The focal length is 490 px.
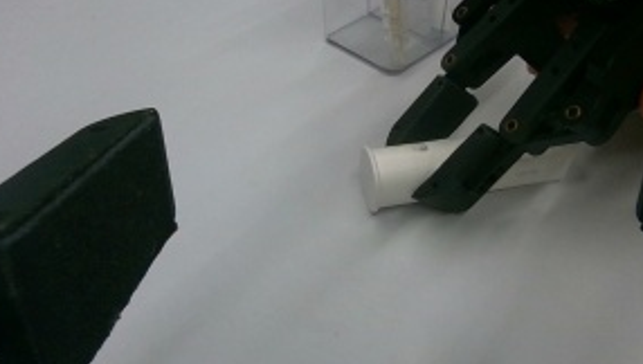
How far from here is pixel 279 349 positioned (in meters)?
0.168

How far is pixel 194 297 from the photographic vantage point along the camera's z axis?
0.184 meters

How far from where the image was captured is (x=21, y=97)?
0.891ft

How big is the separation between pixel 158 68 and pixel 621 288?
0.836 feet

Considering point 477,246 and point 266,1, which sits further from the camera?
point 266,1

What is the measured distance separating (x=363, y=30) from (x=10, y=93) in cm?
19.3

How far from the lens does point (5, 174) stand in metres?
0.233

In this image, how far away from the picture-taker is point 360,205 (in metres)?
0.208

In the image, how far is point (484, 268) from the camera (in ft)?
0.600

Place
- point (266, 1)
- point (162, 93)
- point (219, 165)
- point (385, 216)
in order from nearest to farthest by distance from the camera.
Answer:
point (385, 216) → point (219, 165) → point (162, 93) → point (266, 1)

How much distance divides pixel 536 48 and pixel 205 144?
0.157 m

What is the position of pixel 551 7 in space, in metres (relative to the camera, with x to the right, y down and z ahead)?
(0.091, -0.069, 0.180)

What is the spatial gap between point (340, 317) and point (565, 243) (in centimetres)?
9.4

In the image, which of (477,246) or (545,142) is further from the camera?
(477,246)

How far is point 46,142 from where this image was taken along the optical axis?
9.71 inches

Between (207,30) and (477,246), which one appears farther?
(207,30)

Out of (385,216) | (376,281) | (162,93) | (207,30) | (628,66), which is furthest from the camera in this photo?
(207,30)

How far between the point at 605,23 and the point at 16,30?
33.5cm

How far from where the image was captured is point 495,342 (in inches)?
6.44

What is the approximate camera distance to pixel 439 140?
20.1 cm

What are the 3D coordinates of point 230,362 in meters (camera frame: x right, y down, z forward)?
(-0.029, 0.058, 0.166)

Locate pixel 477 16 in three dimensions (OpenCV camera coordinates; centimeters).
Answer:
(6.6, -7.0, 19.7)

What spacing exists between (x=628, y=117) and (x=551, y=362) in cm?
14.7
